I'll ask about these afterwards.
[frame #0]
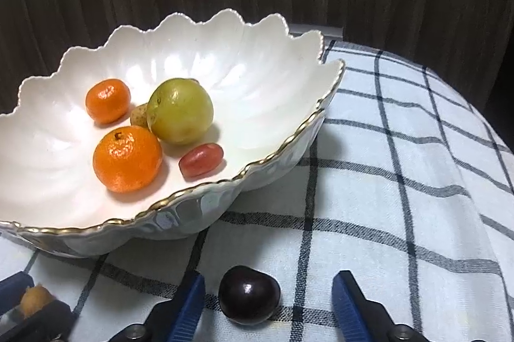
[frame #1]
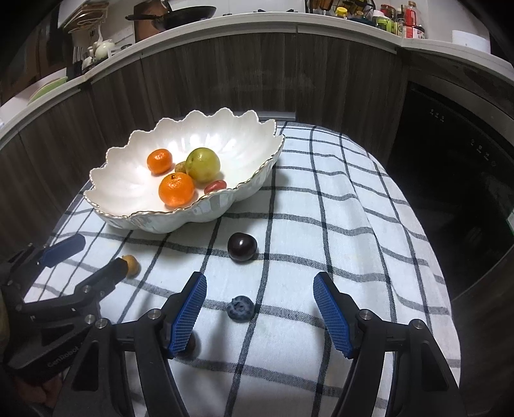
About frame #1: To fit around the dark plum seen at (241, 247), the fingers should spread 3 cm.
